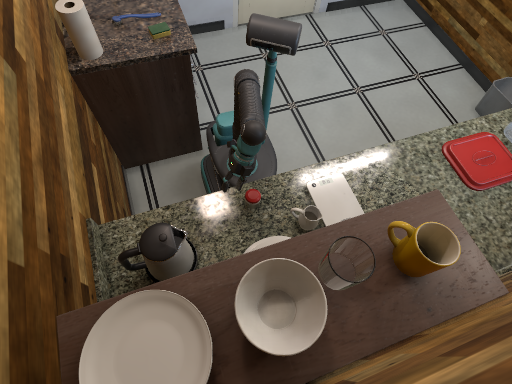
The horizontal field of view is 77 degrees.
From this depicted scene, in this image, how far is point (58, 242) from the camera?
2.732ft

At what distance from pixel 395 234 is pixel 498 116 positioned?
1.358 m

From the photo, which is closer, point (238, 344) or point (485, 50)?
point (238, 344)

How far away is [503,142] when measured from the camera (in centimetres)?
148.8

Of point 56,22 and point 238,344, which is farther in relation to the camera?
point 56,22

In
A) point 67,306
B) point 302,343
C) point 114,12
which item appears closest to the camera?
point 302,343

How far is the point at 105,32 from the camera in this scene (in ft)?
5.222

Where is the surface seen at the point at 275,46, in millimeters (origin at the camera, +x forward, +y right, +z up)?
(1211, 74, 552)

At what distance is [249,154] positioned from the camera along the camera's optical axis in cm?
101.8

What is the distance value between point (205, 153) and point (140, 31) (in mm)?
914

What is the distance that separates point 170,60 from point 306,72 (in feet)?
4.991

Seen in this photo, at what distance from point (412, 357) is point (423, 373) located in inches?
3.97

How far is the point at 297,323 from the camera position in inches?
21.61

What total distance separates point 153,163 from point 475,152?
1.896 m

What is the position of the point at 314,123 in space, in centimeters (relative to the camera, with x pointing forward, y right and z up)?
(252.4, 46.3, 54.2)

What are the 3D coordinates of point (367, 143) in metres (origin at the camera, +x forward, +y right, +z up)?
(2.468, 0.862, 0.375)

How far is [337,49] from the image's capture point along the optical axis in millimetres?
2952

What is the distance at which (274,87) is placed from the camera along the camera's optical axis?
2.675 metres

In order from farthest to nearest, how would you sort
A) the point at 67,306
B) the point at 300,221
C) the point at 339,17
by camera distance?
the point at 339,17, the point at 300,221, the point at 67,306

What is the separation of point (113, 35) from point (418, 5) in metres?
3.074

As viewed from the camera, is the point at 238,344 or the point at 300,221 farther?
the point at 300,221

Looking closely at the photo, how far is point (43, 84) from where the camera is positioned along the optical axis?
107.1 cm

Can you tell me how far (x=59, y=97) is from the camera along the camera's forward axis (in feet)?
3.962
